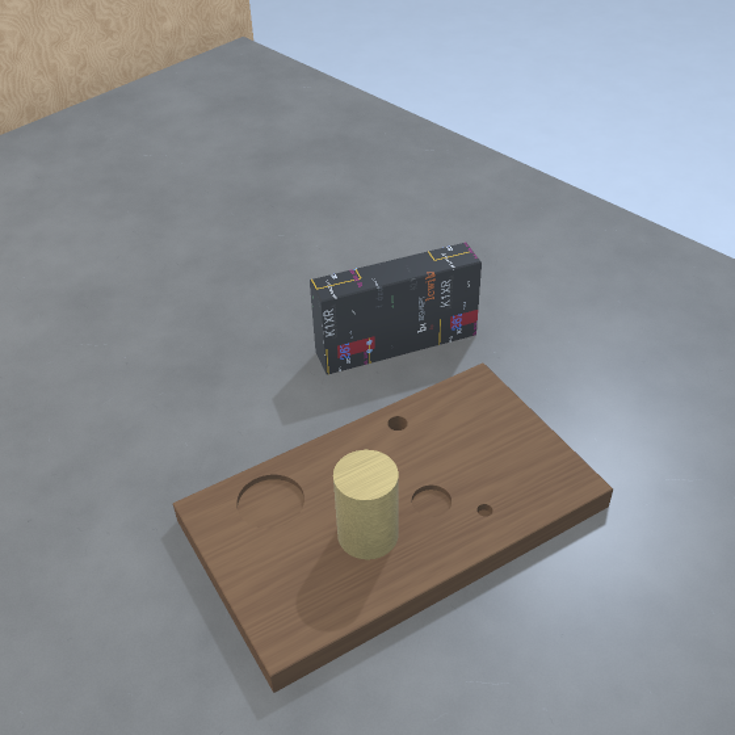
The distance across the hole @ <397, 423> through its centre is 0.011 meters.
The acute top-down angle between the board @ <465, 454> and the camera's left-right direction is 31 deg.
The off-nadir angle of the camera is 47 deg.
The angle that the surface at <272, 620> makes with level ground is 0 deg.
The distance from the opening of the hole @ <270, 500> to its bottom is 0.004 meters.
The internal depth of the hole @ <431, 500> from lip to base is 0.004 meters.
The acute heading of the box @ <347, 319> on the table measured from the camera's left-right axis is 20 deg.
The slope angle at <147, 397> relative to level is 0 deg.
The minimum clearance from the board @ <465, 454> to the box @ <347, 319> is 0.037 meters.
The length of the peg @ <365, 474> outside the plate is 0.045 meters.
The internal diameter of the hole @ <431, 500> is 0.020 meters.
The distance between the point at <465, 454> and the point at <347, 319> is 0.105 meters.
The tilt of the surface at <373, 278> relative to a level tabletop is 0 deg.
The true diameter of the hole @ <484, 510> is 0.008 meters.
